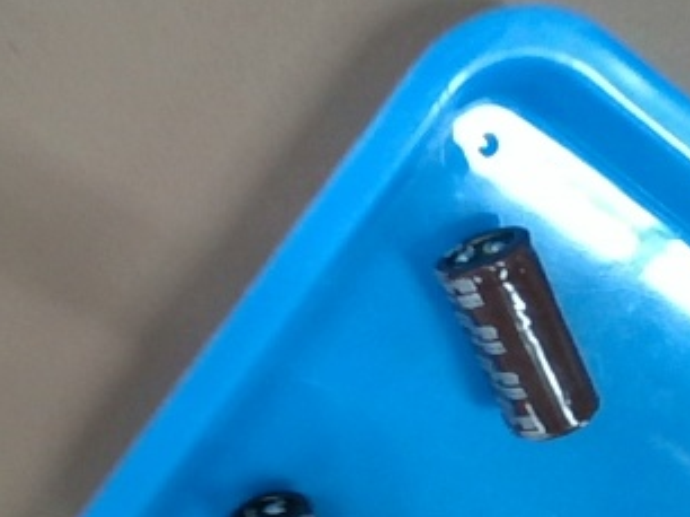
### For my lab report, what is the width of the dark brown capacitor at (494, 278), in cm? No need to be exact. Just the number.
3

